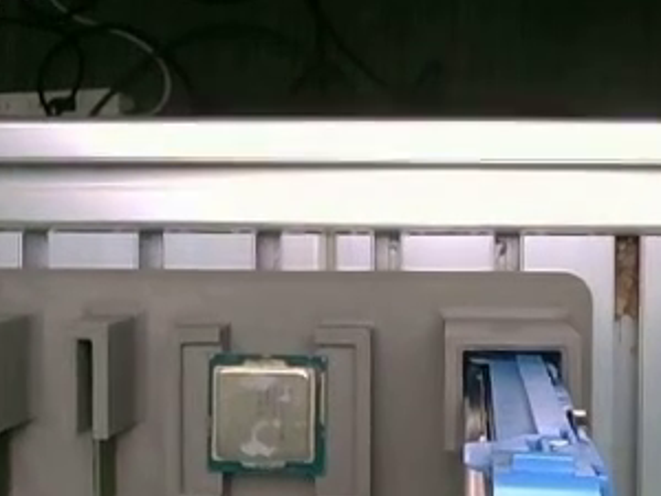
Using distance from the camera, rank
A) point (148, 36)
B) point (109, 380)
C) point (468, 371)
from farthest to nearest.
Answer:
point (148, 36)
point (109, 380)
point (468, 371)

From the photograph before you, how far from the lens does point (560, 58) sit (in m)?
1.09

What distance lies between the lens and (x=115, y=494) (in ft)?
0.99

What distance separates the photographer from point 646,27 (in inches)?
42.11

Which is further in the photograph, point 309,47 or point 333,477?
point 309,47

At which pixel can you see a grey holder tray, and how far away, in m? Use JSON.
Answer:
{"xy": [71, 314], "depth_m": 0.298}

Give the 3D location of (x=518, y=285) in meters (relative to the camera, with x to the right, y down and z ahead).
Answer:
(0.061, 0.012, 0.279)

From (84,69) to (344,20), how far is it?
35.0 centimetres

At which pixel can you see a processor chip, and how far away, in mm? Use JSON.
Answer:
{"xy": [267, 411], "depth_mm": 280}

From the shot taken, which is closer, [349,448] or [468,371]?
[468,371]

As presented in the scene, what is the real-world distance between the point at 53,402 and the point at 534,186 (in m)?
0.17

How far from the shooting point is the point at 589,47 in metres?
1.08

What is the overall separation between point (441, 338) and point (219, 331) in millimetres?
71

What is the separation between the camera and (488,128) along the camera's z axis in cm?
28.5

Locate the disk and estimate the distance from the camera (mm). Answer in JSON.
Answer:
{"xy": [521, 411], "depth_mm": 189}

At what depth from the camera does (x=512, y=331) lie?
26.4 centimetres

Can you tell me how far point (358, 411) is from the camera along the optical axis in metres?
0.28

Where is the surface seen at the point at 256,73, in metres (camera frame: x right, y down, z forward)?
(-0.093, -0.227, 1.150)

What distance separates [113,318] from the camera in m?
0.28

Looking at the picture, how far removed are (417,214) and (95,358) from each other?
0.360 ft
